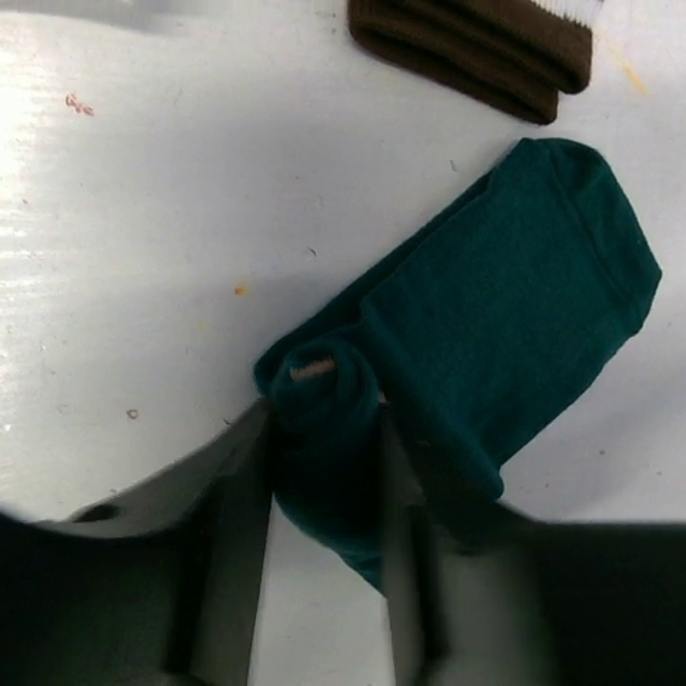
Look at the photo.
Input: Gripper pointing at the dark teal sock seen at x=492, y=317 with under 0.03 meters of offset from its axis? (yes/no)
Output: no
